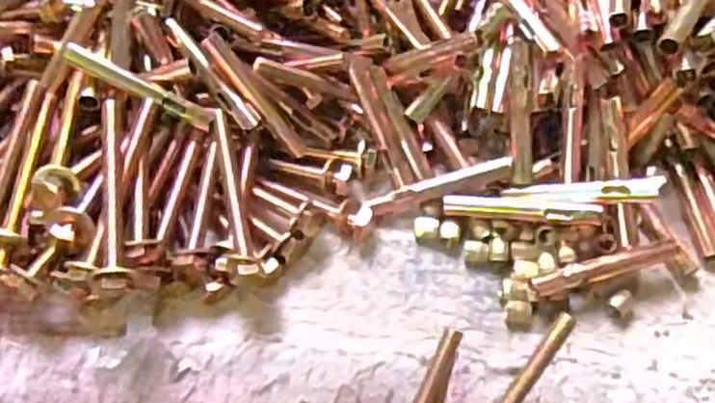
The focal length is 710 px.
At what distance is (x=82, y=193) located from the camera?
1.211 feet

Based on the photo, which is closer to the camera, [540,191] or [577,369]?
[577,369]

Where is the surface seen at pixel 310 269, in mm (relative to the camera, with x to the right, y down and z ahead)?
(-26, 38, 402)

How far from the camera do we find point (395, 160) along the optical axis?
41.7 centimetres

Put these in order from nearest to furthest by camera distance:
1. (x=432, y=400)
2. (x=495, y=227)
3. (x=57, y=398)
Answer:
(x=432, y=400), (x=57, y=398), (x=495, y=227)

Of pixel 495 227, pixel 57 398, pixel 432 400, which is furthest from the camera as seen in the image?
pixel 495 227

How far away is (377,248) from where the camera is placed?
0.406 metres

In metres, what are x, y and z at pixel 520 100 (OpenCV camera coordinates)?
(0.093, -0.057, 0.405)

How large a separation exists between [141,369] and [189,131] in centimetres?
13.5

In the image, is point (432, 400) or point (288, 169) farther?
point (288, 169)

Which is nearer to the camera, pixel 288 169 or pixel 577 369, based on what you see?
pixel 577 369

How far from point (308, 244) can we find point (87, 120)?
0.140m

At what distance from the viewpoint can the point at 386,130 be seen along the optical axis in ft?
1.376

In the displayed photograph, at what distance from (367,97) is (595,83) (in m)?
0.129

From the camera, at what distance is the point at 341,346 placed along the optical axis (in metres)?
0.374

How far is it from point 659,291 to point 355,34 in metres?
0.232

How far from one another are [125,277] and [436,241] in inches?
6.66

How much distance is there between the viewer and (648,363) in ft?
1.211

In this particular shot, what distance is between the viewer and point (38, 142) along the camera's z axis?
0.387 m

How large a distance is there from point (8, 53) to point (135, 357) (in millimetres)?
181

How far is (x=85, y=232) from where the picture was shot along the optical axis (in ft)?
1.216

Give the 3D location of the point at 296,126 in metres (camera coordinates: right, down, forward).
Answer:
(-0.036, -0.044, 0.423)

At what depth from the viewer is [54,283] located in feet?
1.198
